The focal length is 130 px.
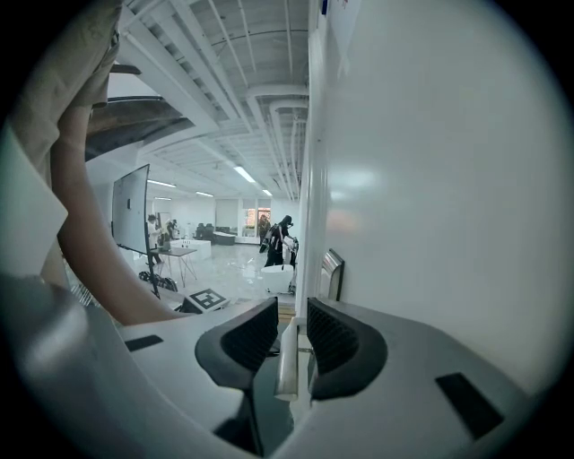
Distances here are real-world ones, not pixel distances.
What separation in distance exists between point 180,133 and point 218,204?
9.416ft

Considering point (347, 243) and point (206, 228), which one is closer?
point (347, 243)

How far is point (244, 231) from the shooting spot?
13.916 feet

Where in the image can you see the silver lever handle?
[287,368]

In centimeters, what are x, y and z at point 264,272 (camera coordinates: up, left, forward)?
(-83.3, 51.7, 267.9)

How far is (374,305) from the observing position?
8.3 cm

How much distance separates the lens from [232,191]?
386.2 cm

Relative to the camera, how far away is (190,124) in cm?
123.8

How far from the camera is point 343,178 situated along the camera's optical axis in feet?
0.55

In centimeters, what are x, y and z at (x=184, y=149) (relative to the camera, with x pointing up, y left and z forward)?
(162.9, 208.3, 204.4)

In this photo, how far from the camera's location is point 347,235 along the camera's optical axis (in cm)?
15.2

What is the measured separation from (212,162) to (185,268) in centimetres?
258.4

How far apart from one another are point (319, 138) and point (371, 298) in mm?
349

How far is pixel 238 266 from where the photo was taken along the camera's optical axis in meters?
3.86

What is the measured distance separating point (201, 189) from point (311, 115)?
14.265 feet

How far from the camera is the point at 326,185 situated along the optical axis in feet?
0.90

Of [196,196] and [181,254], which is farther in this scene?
[196,196]
